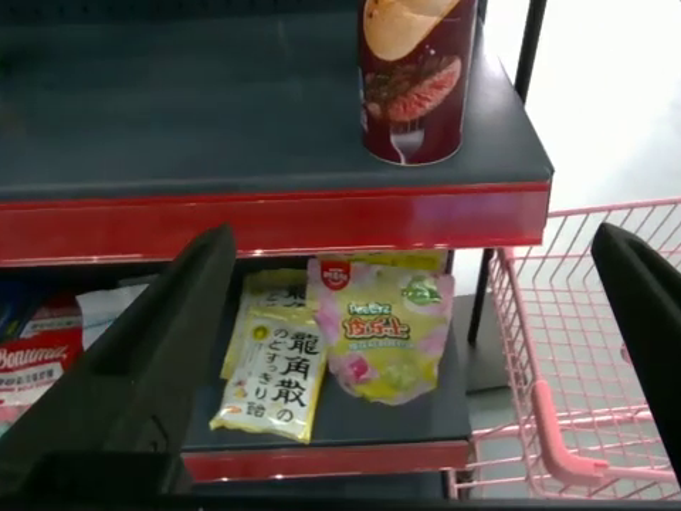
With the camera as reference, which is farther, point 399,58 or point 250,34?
point 250,34

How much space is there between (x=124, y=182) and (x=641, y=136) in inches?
84.46

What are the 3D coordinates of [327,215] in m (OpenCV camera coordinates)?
(-0.008, -0.024, 0.282)

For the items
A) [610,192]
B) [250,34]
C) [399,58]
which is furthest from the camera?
[610,192]

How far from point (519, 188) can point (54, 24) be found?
0.51 metres

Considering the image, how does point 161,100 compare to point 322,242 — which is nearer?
point 322,242

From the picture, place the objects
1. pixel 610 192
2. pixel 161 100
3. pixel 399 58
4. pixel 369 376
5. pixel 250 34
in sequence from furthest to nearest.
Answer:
pixel 610 192, pixel 369 376, pixel 250 34, pixel 161 100, pixel 399 58

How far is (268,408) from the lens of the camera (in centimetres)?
60.3

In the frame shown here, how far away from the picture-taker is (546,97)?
2.07m

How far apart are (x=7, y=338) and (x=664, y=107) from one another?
2.44m

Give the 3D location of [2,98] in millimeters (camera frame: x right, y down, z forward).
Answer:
(-271, -126, 393)

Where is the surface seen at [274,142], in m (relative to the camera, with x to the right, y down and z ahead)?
(-0.044, -0.075, 0.315)

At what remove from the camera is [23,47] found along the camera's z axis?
468 millimetres

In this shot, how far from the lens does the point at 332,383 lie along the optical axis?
25.12 inches

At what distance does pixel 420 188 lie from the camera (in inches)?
10.84

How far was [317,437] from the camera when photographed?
594 mm

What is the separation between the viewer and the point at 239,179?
286mm

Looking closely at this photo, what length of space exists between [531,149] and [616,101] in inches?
85.80

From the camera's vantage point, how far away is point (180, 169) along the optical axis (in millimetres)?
299

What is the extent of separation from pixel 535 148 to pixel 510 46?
2.36 meters

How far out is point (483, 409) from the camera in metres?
1.08

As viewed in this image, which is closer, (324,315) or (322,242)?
(322,242)

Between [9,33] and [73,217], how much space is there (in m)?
0.34
